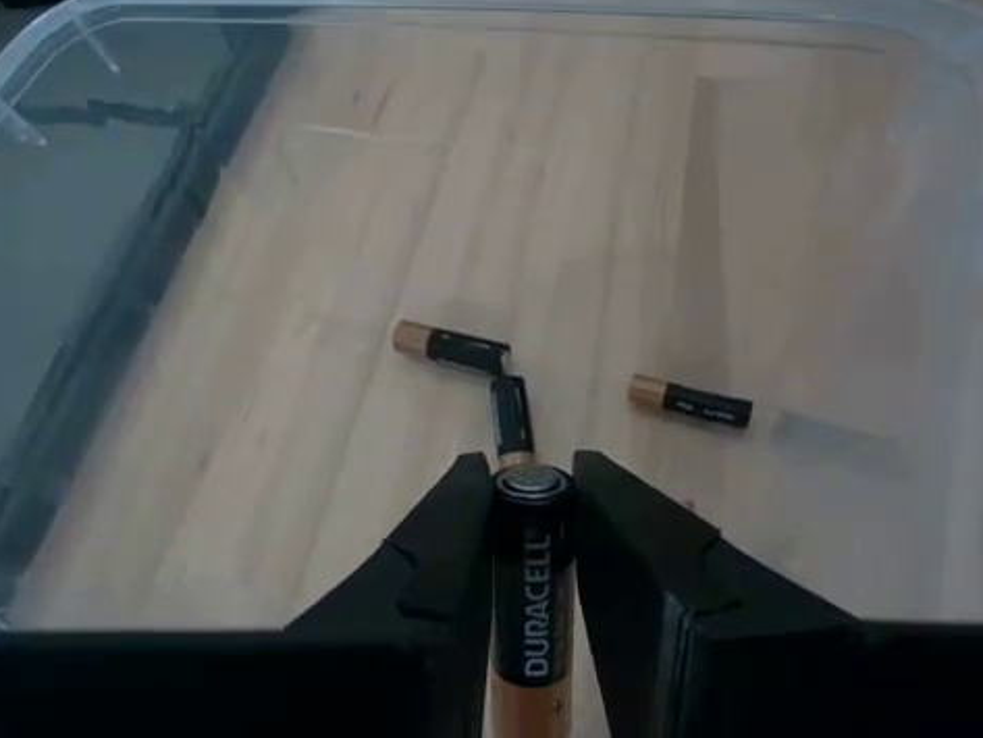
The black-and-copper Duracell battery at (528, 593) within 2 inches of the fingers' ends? Yes.
